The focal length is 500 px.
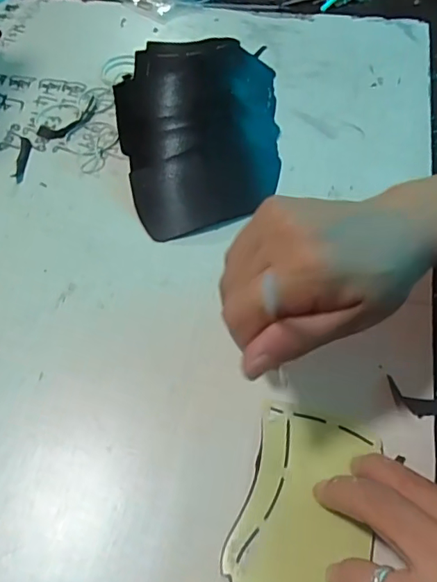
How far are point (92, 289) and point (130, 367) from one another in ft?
0.235

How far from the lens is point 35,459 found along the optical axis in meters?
0.306

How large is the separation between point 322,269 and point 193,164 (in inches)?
7.94

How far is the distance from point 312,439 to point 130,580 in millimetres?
123

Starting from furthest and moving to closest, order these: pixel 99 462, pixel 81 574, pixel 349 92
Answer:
1. pixel 349 92
2. pixel 99 462
3. pixel 81 574

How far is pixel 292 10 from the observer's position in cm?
56.3

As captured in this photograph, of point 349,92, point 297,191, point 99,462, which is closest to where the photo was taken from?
point 99,462

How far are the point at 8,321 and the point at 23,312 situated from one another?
0.039 ft

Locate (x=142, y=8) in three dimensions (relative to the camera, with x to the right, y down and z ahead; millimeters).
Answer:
(-92, -344, 577)

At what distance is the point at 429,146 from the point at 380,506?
1.037 ft

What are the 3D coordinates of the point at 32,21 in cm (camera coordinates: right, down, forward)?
(-22.5, -32.6, 57.2)

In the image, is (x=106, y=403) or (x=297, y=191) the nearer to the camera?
(x=106, y=403)

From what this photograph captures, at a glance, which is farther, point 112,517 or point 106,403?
point 106,403

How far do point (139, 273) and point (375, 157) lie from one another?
226 millimetres

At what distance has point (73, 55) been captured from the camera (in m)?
0.528

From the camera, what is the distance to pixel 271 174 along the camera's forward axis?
40.5cm

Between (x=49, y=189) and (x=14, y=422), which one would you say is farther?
(x=49, y=189)

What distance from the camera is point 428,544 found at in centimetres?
21.5

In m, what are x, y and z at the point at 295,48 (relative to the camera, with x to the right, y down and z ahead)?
(0.082, -0.258, 0.510)

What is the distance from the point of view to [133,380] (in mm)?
330

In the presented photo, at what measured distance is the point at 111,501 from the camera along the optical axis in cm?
29.2

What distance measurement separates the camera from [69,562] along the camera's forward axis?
0.278m

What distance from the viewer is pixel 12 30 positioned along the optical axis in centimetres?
56.7
